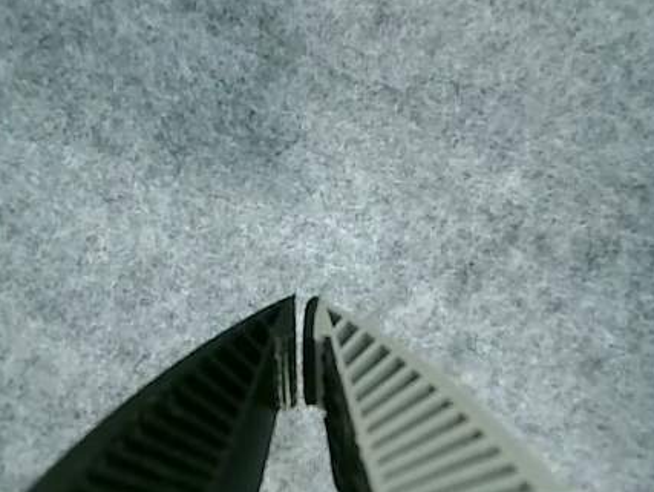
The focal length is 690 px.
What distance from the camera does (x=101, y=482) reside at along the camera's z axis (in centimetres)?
8.3

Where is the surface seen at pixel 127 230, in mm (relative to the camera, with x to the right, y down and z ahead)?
(-43, -3, 149)

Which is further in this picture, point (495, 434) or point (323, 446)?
point (323, 446)

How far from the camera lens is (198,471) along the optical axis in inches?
3.46

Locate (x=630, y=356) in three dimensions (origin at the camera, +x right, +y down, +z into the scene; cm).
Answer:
(6.8, 2.5, 15.9)

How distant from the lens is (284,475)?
16.5 centimetres

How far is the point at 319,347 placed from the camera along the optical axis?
117 mm

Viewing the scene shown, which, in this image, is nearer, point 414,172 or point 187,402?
point 187,402

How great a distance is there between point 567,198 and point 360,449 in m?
0.084

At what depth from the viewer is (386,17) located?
14.0cm

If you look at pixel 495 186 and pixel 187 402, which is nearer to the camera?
pixel 187 402

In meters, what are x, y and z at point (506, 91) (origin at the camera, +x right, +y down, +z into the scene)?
(0.037, -0.032, 0.144)

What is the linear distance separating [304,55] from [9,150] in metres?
0.064

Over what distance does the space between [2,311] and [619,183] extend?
0.136 metres

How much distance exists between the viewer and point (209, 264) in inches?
5.96

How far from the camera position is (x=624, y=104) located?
145mm

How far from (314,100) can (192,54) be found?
0.027 meters

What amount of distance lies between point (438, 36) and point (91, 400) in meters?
0.110

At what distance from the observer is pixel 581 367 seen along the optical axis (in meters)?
0.160

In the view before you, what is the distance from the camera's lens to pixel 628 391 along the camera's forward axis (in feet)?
0.531
